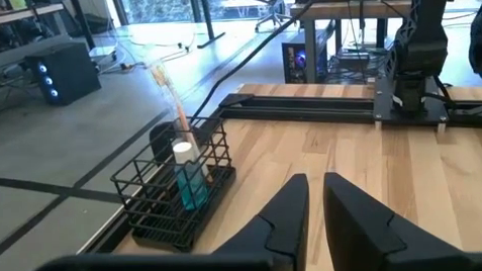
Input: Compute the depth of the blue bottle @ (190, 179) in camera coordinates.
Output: 38.9 centimeters
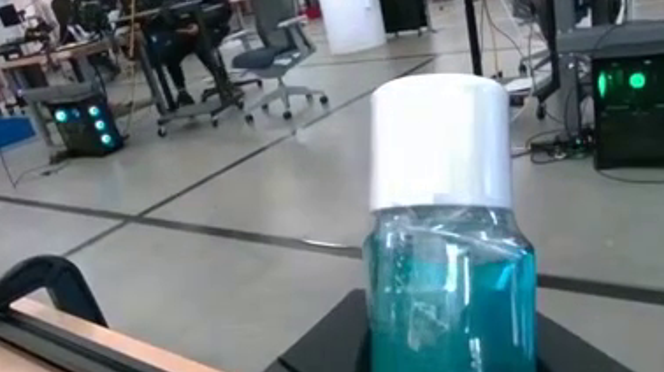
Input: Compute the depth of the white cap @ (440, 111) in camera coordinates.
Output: 9.7 centimeters
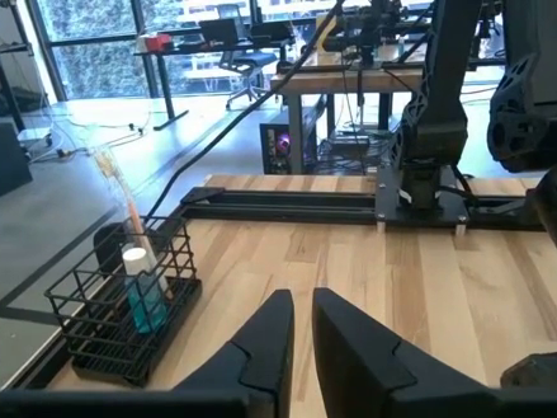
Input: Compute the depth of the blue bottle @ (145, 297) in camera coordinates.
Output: 39.3 centimeters
